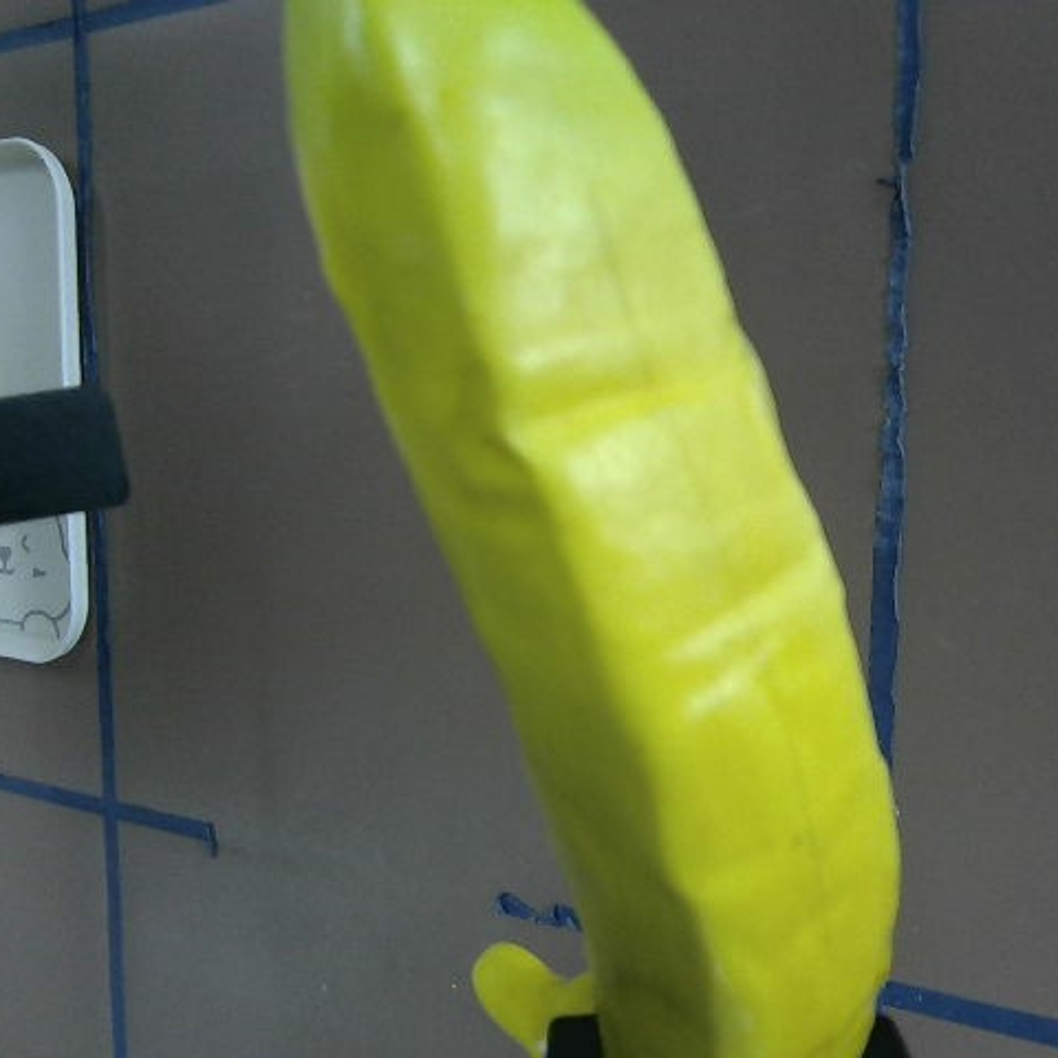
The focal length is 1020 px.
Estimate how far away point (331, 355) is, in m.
0.450
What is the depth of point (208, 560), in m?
0.491
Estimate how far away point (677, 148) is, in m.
0.374
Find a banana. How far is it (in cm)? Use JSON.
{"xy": [521, 263], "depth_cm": 10.4}
